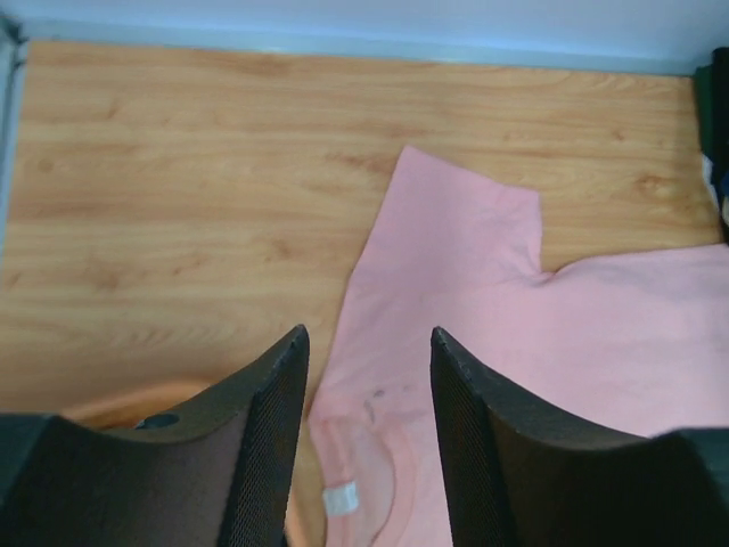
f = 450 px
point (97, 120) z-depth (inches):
19.3
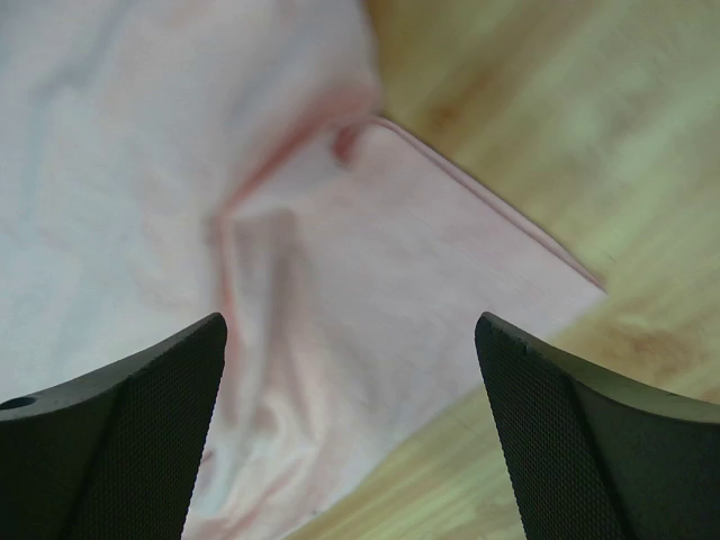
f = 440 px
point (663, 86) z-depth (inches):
6.4
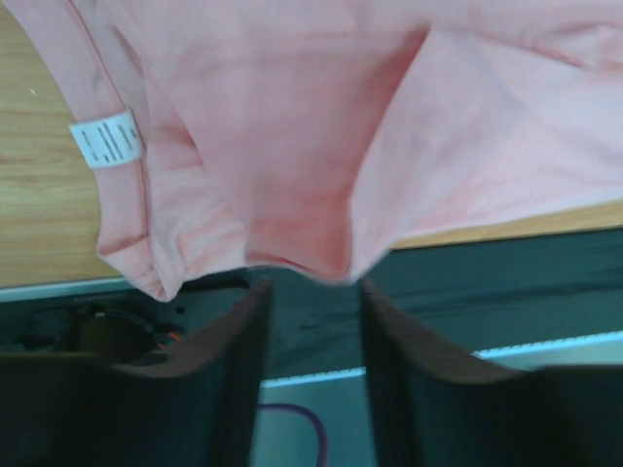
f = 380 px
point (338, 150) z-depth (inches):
9.2
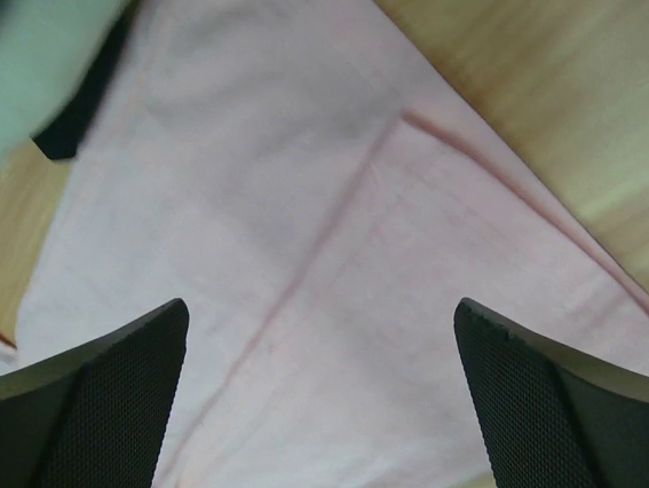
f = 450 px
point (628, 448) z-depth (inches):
2.5
